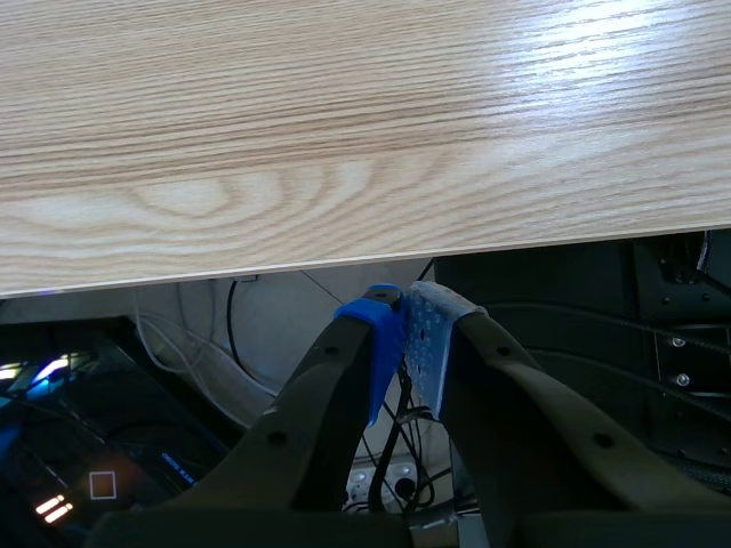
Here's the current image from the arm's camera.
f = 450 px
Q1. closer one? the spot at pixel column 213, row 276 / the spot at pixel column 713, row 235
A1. The spot at pixel column 213, row 276.

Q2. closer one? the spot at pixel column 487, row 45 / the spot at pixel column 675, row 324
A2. The spot at pixel column 487, row 45.

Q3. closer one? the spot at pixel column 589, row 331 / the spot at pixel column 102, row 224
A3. The spot at pixel column 102, row 224.

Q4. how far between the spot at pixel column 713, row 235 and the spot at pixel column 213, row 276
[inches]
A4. 15.0 inches.

